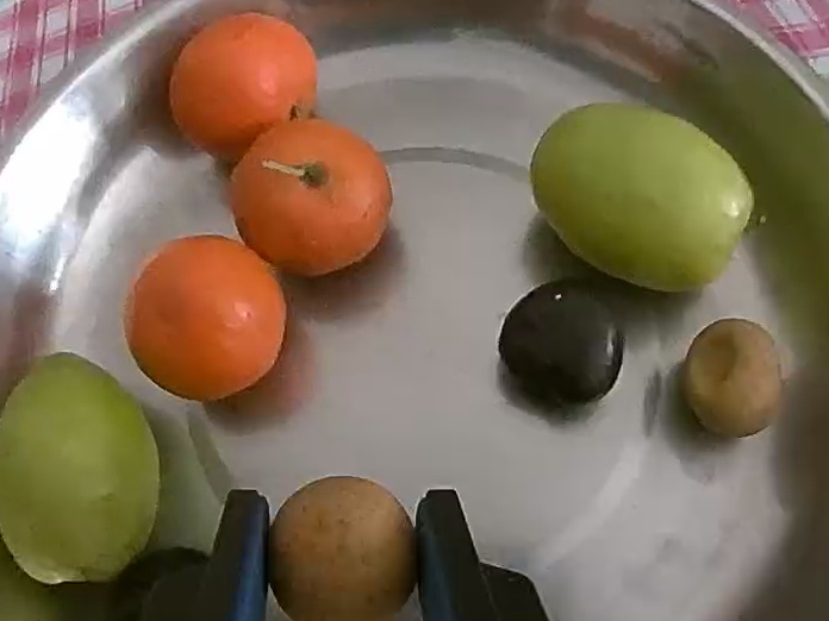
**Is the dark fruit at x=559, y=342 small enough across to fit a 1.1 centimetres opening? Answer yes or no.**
no

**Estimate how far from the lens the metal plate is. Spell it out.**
thirteen centimetres

